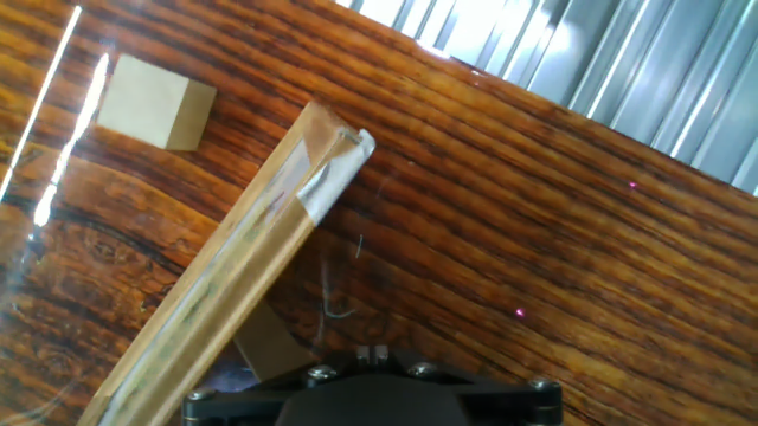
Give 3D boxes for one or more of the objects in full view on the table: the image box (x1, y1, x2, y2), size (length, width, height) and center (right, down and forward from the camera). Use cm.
1. beige wooden block: [97, 54, 217, 150]; [6.4, 5.8, 6.1]; [-17.7, -8.7, 44.4] cm

